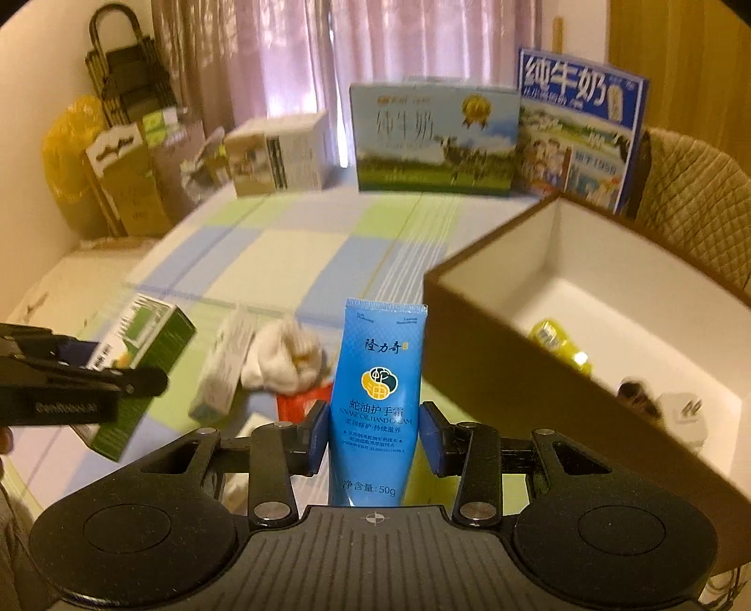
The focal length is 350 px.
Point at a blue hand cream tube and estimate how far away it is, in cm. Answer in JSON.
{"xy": [378, 376], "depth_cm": 14.1}
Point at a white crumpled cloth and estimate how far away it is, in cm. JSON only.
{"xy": [282, 357], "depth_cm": 28.5}
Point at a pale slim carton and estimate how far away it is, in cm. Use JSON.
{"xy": [226, 372], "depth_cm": 29.9}
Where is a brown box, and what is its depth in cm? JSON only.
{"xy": [474, 329], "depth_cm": 22.6}
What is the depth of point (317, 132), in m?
0.56
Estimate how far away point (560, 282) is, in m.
0.40
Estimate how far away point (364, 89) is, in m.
0.47
